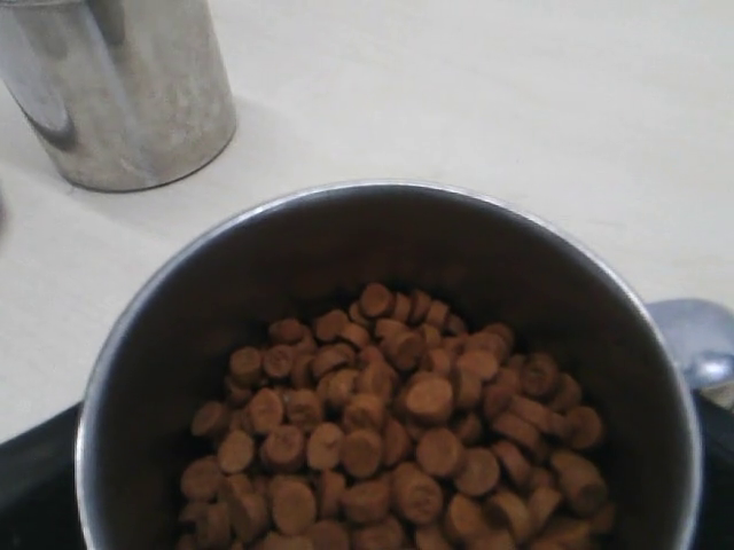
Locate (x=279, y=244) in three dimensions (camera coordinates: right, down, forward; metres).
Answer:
(-0.018, -0.002, 0.115)

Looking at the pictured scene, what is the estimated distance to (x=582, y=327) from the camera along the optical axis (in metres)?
0.105

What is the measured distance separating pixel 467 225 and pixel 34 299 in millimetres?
155

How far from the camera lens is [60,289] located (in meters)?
0.195

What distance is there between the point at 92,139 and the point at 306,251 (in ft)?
0.434

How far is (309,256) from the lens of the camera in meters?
0.121

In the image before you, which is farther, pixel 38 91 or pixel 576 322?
pixel 38 91

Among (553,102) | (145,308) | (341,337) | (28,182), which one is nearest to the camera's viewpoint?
(145,308)

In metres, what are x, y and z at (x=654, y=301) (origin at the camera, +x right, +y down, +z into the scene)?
(0.093, 0.016, 0.183)

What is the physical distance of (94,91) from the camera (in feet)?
0.641

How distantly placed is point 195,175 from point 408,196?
0.476ft

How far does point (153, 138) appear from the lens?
0.704ft

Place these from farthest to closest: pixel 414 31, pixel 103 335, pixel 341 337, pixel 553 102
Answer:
pixel 414 31 > pixel 553 102 > pixel 103 335 > pixel 341 337

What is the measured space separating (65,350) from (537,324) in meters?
0.144

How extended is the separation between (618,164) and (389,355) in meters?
0.160

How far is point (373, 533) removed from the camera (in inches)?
3.37

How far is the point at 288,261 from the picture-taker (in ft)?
0.391

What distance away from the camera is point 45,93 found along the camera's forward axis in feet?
0.643

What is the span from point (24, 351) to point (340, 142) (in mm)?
140

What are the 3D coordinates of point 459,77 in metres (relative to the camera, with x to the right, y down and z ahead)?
(0.045, -0.085, 0.275)

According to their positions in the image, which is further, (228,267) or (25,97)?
(25,97)

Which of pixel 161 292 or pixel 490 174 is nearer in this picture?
pixel 161 292

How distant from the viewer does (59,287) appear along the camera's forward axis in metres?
0.196
